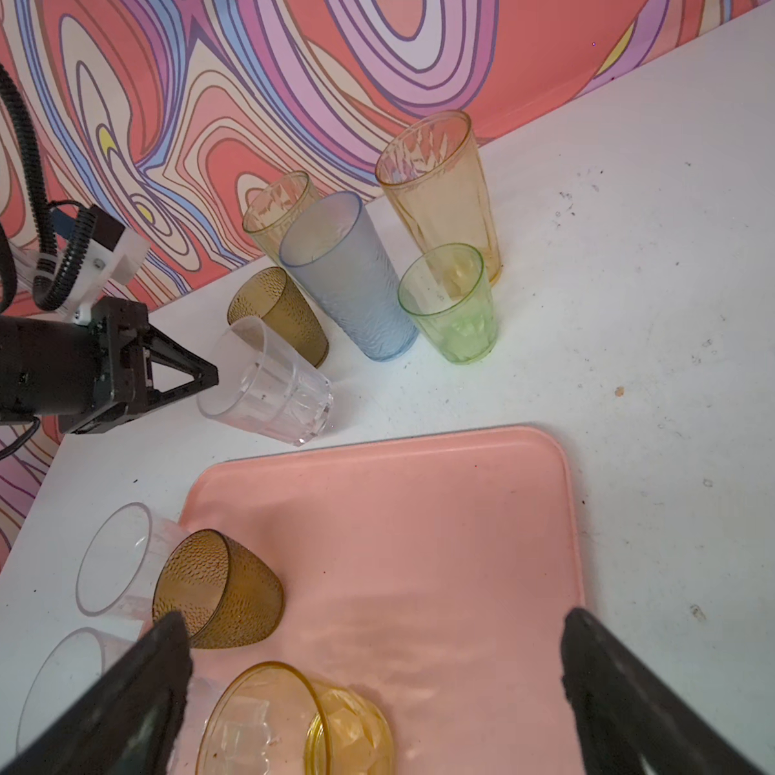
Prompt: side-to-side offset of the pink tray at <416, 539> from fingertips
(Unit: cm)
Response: Should be 4.0 cm right.

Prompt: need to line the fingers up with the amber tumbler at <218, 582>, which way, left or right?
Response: Left, no doubt.

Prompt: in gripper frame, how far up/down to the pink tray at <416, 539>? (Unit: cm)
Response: Move 15.7 cm down.

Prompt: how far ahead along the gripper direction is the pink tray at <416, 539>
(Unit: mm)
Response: Around 182 mm to go.

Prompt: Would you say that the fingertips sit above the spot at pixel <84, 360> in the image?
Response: No.

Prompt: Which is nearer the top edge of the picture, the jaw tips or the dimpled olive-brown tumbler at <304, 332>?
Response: The dimpled olive-brown tumbler at <304, 332> is nearer the top of the picture than the jaw tips.

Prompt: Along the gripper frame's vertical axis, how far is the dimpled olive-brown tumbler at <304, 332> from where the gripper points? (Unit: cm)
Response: Move 7.0 cm down.

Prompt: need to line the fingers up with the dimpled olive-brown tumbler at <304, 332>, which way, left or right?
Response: Left.

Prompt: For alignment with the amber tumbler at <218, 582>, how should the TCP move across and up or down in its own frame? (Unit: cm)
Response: You'd move 10.0 cm left and 16.1 cm down.

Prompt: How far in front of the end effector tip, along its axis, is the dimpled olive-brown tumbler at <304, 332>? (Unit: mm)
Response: 366 mm ahead.

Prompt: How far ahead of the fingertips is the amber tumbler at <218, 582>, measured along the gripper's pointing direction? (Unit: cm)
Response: Approximately 15.0 cm.

